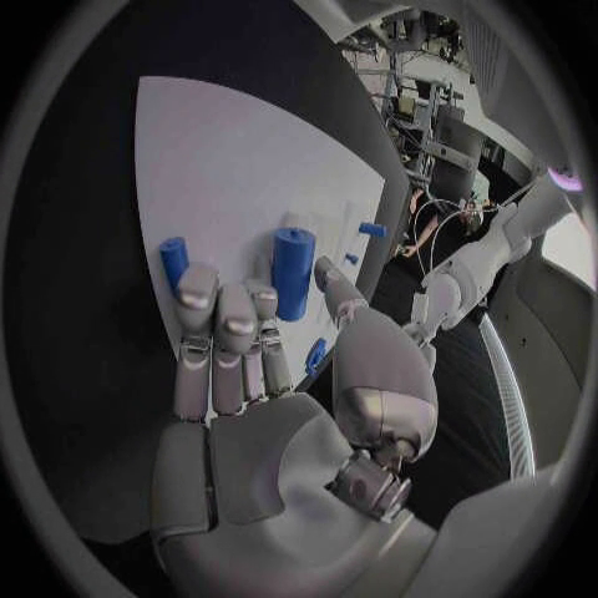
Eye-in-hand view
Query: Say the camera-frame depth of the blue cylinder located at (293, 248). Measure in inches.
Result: 5.0 inches
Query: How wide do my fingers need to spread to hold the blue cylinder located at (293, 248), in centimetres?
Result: 3.2 centimetres
